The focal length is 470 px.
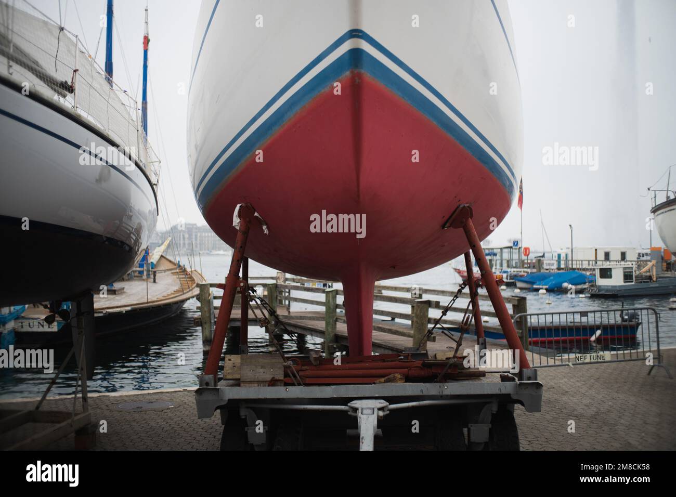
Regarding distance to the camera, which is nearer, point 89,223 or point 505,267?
point 89,223

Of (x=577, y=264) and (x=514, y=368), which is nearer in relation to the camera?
(x=514, y=368)

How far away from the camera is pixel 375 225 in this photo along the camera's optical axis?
11.0ft

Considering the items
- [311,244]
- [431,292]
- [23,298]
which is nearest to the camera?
[311,244]

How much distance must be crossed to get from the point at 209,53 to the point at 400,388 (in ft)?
9.20

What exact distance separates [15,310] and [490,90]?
1518 cm

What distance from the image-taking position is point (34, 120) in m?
3.62

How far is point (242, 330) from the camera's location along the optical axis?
4762 millimetres

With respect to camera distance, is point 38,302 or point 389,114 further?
point 38,302

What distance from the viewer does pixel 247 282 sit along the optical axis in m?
4.24

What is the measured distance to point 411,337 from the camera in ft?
32.4

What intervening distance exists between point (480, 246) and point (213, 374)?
205 cm

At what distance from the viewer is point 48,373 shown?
1202cm

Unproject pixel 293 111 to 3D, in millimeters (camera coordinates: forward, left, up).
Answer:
(2861, 272, 827)

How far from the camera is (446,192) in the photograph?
11.1 ft

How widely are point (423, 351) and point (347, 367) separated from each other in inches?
71.8

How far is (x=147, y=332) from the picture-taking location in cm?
1773

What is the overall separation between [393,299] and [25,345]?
1107 centimetres

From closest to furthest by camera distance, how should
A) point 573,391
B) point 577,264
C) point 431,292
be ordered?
point 573,391
point 431,292
point 577,264

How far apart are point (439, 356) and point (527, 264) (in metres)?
58.3

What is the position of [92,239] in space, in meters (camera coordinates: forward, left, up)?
(4.76, 2.46, 0.09)

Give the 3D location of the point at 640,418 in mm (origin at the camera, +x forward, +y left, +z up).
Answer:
(5641, -3599, -2027)
